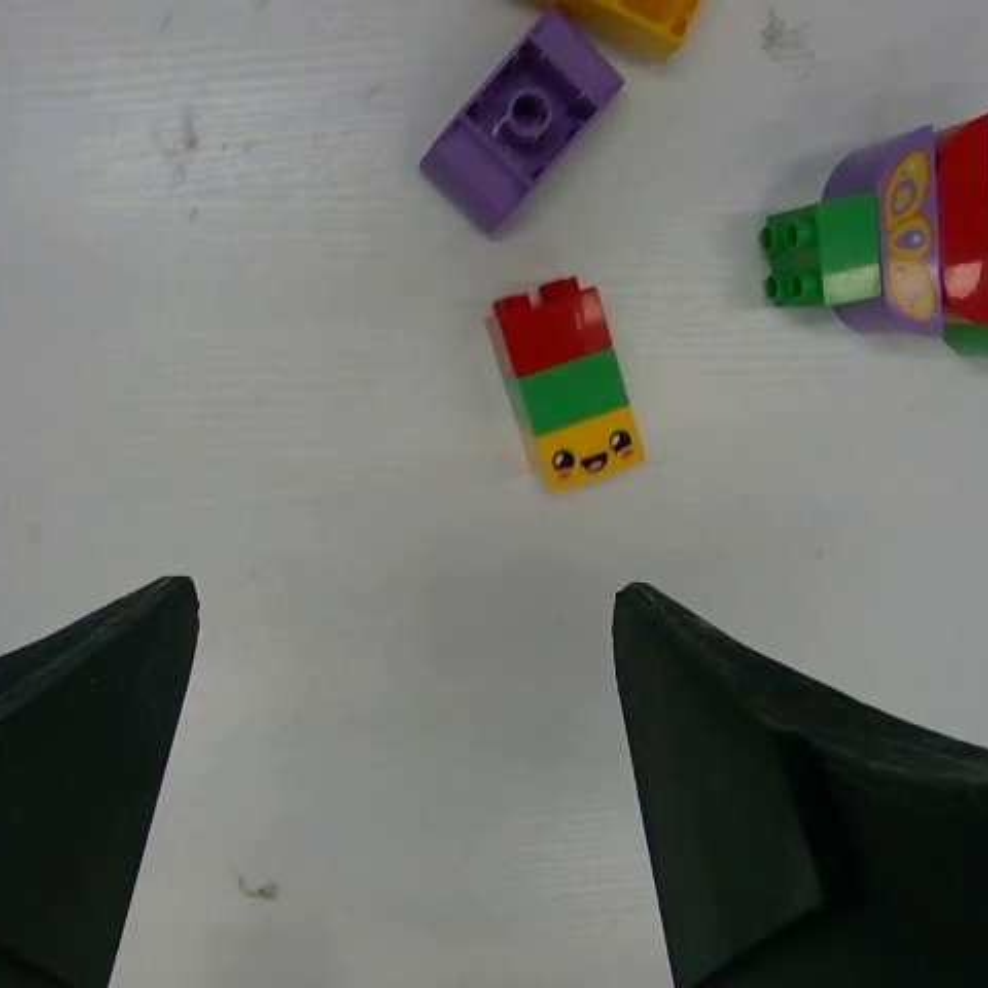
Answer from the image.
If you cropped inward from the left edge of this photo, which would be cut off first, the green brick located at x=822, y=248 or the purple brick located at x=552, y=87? the purple brick
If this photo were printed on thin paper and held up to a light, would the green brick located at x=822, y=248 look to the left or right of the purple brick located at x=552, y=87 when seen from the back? left
